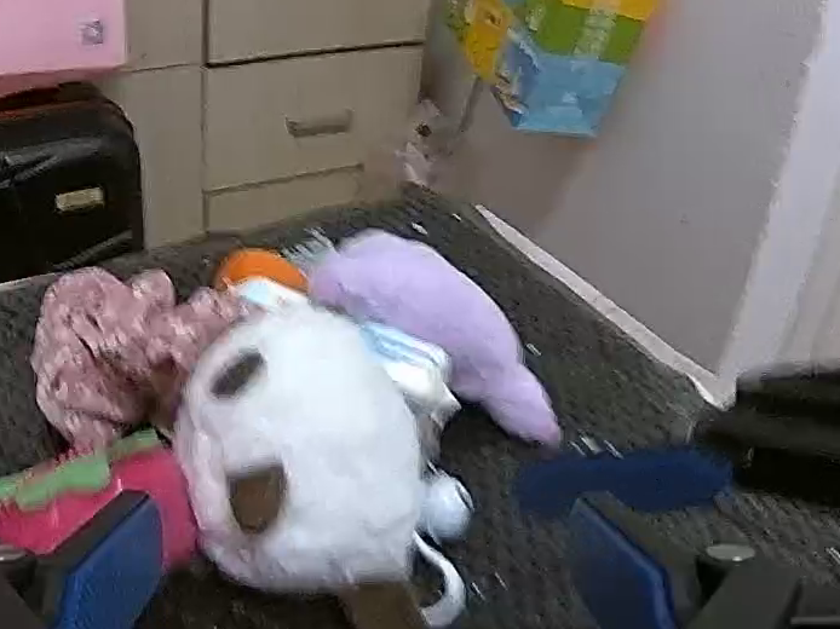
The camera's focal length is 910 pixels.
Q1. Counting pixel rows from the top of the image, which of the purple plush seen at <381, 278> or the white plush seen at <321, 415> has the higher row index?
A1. the white plush

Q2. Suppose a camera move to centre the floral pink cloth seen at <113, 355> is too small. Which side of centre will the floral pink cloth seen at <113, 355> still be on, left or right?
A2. left

